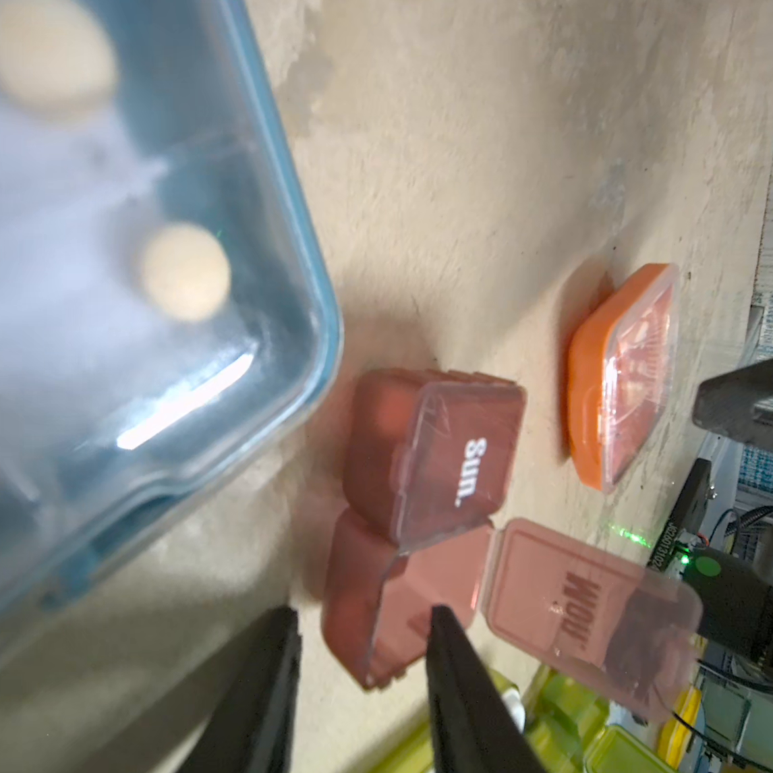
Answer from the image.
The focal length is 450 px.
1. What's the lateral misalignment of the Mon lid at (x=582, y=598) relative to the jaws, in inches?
1.9 inches right
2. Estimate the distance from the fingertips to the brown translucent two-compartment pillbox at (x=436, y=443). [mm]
42 millimeters
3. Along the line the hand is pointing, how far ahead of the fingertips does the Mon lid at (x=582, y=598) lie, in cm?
0.6 centimeters
